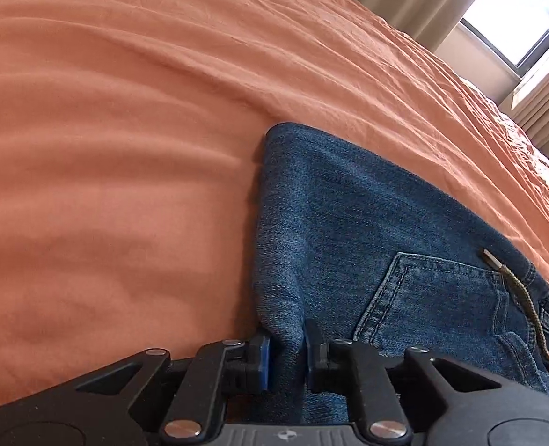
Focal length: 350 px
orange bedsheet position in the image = column 98, row 166
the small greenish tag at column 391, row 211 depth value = not in frame
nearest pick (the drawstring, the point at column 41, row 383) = the point at column 41, row 383
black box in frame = false
